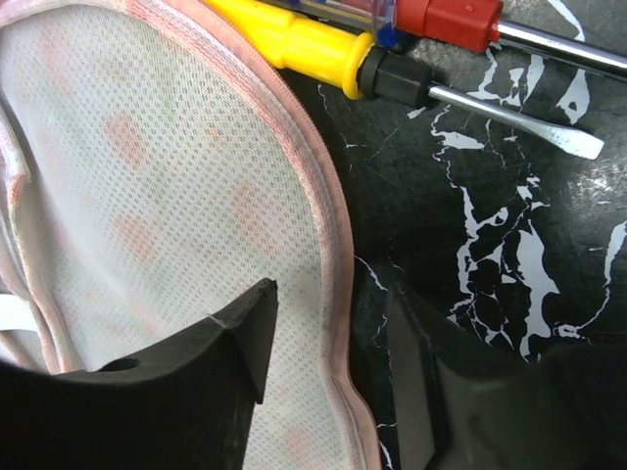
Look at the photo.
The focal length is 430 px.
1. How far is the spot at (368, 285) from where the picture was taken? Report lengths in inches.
6.3
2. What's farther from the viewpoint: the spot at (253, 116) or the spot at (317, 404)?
spot at (317, 404)
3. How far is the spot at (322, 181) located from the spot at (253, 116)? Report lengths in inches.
1.2
